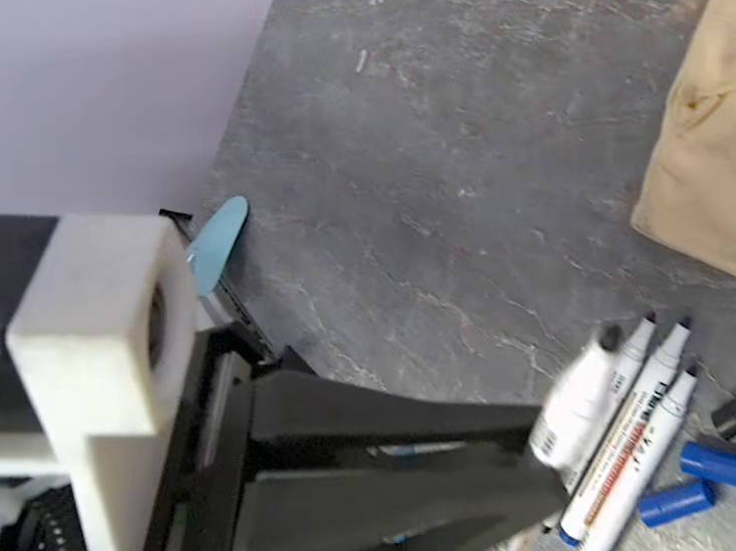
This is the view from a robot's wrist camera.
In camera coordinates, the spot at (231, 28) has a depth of 69 cm.
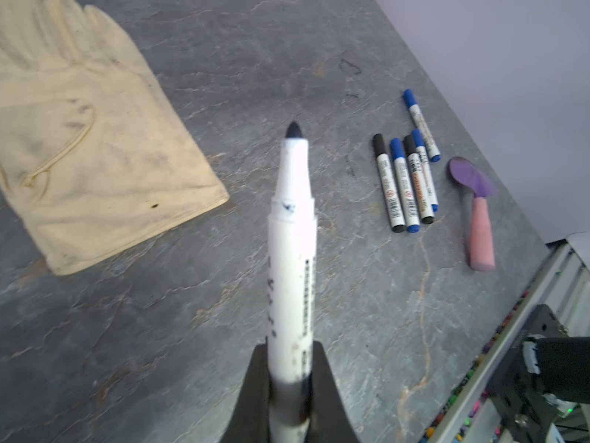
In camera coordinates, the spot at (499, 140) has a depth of 50 cm.
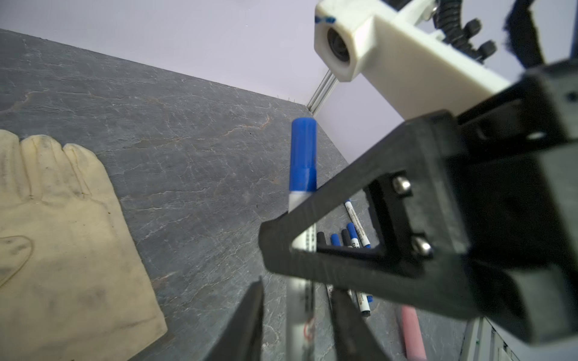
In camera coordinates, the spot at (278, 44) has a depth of 55 cm.
